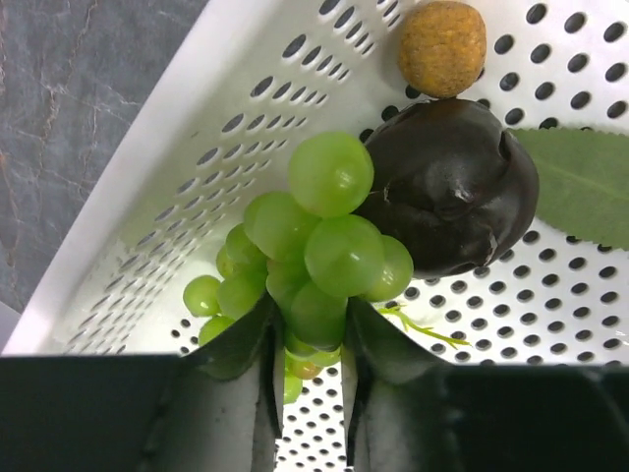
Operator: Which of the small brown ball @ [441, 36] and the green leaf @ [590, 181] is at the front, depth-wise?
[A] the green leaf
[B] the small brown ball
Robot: [B]
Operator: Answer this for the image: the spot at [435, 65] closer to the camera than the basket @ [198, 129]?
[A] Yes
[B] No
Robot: [B]
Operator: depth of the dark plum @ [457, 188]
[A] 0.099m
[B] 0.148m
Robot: [A]
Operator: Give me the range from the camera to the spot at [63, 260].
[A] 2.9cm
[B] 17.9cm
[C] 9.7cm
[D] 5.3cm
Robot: [C]
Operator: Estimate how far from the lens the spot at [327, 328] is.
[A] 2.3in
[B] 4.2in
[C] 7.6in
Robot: [B]
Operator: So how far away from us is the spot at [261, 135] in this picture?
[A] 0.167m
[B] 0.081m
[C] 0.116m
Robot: [C]
